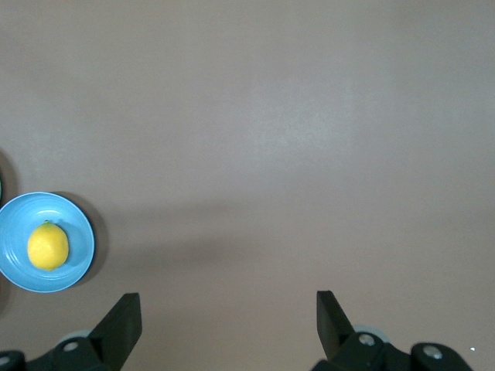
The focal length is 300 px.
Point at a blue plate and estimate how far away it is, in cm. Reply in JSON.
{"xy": [78, 231], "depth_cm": 58.8}
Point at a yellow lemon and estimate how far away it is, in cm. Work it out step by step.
Position in the image: (48, 247)
Endpoints: (33, 232), (63, 262)
Apparent span = sqrt((63 - 33)**2 + (262 - 232)**2) = 42 px
Real span ~ 7.8 cm
Depth = focal length * real span / apparent span = 300 * 7.8 / 42 = 55.7 cm
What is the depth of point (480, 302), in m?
0.617
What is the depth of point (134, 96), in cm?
57.5
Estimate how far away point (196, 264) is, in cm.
60.6
